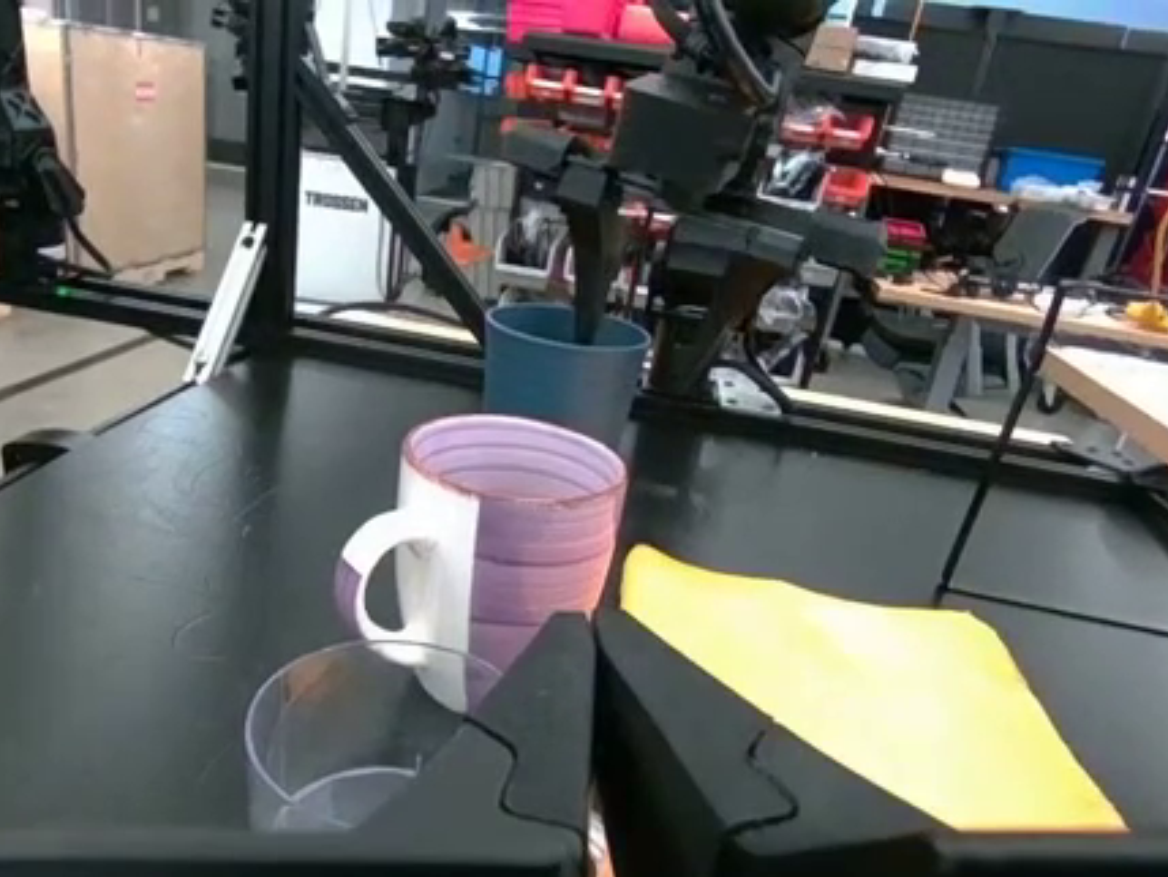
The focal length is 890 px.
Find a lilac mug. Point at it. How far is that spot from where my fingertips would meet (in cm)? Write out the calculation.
Where the fingertips would meet: at (585, 647), depth: about 10.9 cm
Lilac mug: at (499, 529), depth: about 30.4 cm
Forward = object depth - fingertip depth = 30.4 - 10.9 = 19.5 cm
Right of the fingertips: about -1.0 cm
Down from the fingertips: about -0.7 cm
Straight-line distance = sqrt(forward^2 + right^2 + down^2) = sqrt(19.5^2 + (-1.0)^2 + (-0.7)^2) = 19.5 cm
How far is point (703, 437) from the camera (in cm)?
69.9
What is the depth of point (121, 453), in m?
0.531
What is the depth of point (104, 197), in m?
3.472
